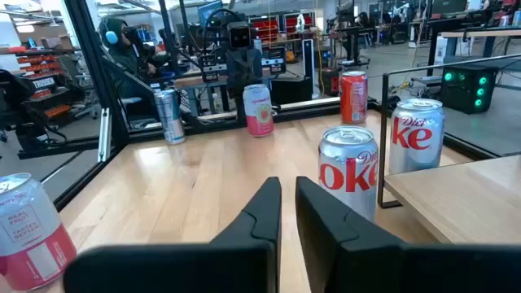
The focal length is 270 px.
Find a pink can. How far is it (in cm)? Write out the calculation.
Position in the image: (256, 94)
Edges: (255, 85), (262, 136)
Span in pixels = √((262 - 255)² + (136 - 85)²) = 51 px
Actual span ≈ 12.3 cm
Distance from the camera = focal length × actual span / span in pixels = 270 × 12.3 / 51 = 65.1 cm
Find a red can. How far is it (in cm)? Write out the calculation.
Position in the image: (353, 80)
Edges: (340, 97), (367, 97)
Span in pixels = 367 - 340 = 27 px
Actual span ≈ 6.3 cm
Distance from the camera = focal length × actual span / span in pixels = 270 × 6.3 / 27 = 63.0 cm
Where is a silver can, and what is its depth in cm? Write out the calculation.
Position in the image: (348, 146)
Edges: (319, 173), (377, 173)
Span in pixels = 377 - 319 = 58 px
Actual span ≈ 5.8 cm
Distance from the camera = focal length × actual span / span in pixels = 270 × 5.8 / 58 = 27.0 cm
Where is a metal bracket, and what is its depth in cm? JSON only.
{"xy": [106, 124], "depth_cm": 68.4}
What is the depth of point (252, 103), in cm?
62.9
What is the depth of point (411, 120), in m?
0.31
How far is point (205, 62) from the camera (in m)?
0.56
